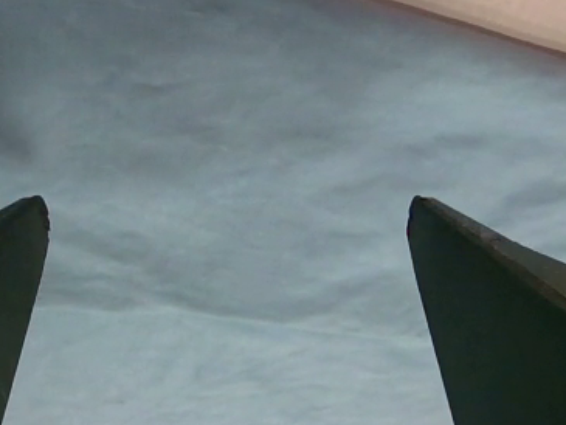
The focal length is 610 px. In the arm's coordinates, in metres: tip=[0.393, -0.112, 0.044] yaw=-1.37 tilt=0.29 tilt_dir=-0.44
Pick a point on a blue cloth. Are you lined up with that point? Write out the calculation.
Blue cloth: pixel (227, 126)
Spot straight below the gripper: (203, 139)
Gap right in the picture ~ 0.007 m
Gap up in the picture ~ 0.004 m
Picture right, in the arm's axes = (cos(yaw), sin(yaw)) = (cos(-1.37), sin(-1.37)) = (0.199, -0.980)
Picture up, in the arm's axes = (-sin(yaw), cos(yaw)) = (0.980, 0.199)
Move = gap right * picture right + gap up * picture up = 0.007 * (0.199, -0.980) + 0.004 * (0.980, 0.199) = (0.005, -0.006) m
New position = tip + move = (0.393, -0.112) + (0.005, -0.006) = (0.398, -0.118) m
Length of the move = sqrt(0.005**2 + (-0.006)**2) = 0.008 m
Lined up (within 0.02 m)? 0.008 < 0.02, so yes
